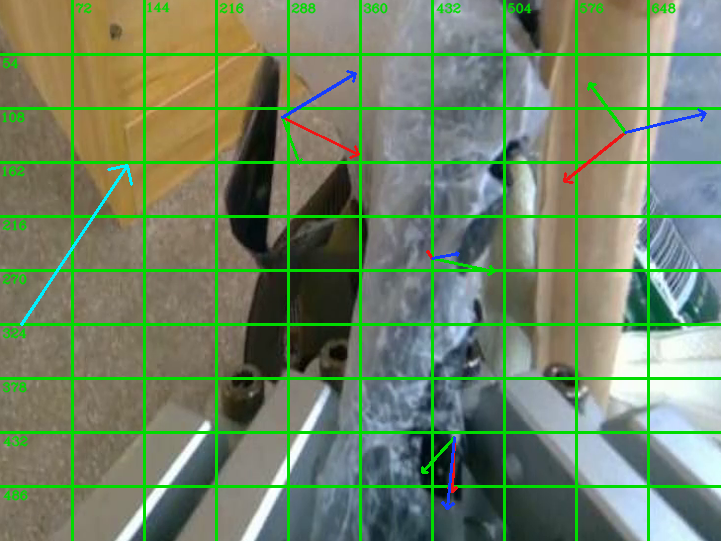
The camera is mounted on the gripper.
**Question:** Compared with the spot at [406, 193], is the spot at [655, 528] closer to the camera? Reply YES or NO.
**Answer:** YES

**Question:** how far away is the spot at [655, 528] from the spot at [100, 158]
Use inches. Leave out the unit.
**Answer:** 15.3

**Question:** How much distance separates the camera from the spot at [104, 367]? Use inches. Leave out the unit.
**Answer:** 13.6

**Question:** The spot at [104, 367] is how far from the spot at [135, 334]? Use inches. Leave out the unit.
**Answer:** 1.1

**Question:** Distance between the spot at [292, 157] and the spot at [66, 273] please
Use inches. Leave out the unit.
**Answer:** 8.4

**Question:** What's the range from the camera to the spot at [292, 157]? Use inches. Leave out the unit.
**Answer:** 18.4

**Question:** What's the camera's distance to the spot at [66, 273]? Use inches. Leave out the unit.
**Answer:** 14.2

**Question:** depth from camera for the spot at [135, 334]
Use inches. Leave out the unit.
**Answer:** 14.2

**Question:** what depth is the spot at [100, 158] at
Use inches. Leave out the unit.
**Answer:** 14.0

